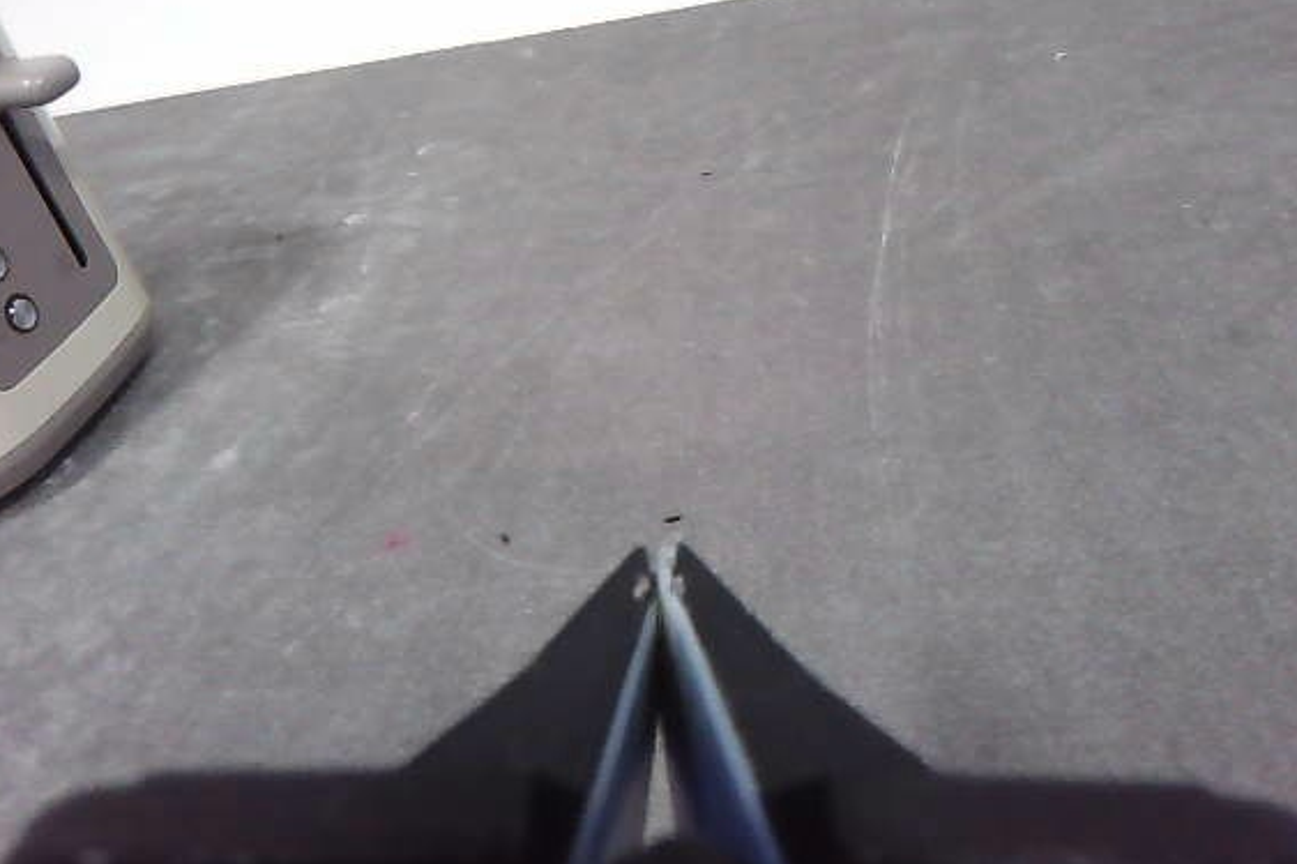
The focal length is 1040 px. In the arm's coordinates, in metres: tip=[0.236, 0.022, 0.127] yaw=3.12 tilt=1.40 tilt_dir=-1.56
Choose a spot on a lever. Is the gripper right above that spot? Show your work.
Lever: pixel (21, 81)
Going straight down, the gripper lands: below the picture
Gap right in the picture ≈ -0.216 m
Gap up in the picture ≈ 0.259 m
Picture right, in the arm's axes = (cos(yaw), sin(yaw)) = (cos(3.12), sin(3.12)) = (-1.000, 0.022)
Picture up, in the arm's axes = (-sin(yaw), cos(yaw)) = (-0.022, -1.000)
Move = gap right × picture right + gap up × picture up = -0.216 × (-1.000, 0.022) + 0.259 × (-0.022, -1.000) = (0.210, -0.264) m
Goal = tip + move = (0.236, 0.022) + (0.210, -0.264) = (0.446, -0.242) m
Distance to move = √(0.210² + (-0.264)²) = 0.337 m
Lined up (within 0.02 m)? 0.337 ≥ 0.02, so no
